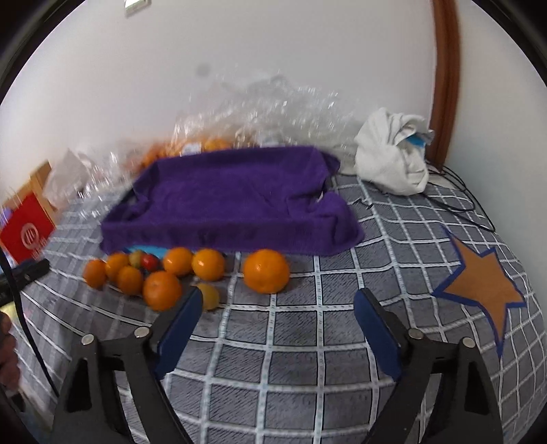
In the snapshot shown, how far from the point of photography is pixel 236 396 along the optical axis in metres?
0.121

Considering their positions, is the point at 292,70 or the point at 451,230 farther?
the point at 292,70

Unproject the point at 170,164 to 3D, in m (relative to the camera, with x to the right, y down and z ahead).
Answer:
(-0.217, -0.138, 0.370)

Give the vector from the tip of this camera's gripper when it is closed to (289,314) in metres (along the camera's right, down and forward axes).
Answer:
(0.009, 0.036, 0.047)

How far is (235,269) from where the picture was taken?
0.218 metres

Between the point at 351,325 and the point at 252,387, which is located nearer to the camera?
the point at 252,387

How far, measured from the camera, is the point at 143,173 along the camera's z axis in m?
0.336

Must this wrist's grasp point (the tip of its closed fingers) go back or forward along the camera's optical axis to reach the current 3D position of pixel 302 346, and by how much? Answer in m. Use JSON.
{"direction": "forward", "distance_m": 0.025}

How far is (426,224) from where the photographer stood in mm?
243

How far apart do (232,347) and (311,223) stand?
0.139 m

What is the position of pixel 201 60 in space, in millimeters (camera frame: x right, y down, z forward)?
(-183, -414, 355)

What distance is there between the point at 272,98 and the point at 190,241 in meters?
0.374

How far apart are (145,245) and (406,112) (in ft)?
2.136

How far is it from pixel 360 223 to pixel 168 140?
486 mm

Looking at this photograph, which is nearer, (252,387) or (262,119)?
(252,387)

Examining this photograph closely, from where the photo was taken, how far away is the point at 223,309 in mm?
184

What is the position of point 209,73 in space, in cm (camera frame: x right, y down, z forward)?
(-16.5, -38.4, 38.3)

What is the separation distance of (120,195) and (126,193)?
0.081 metres

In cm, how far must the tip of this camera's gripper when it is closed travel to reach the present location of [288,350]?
6.4

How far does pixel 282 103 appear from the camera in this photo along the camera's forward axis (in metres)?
0.401

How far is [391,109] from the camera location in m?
0.424

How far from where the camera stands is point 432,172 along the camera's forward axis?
36.9 centimetres

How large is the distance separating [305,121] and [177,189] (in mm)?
300

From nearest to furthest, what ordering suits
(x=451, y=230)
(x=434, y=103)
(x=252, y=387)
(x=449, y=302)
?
(x=252, y=387) → (x=449, y=302) → (x=451, y=230) → (x=434, y=103)

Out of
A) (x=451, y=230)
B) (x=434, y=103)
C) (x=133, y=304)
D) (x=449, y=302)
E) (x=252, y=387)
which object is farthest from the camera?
(x=434, y=103)

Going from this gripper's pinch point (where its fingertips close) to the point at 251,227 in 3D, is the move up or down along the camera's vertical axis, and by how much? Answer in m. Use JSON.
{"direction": "up", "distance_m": 0.042}

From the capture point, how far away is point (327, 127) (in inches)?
16.21
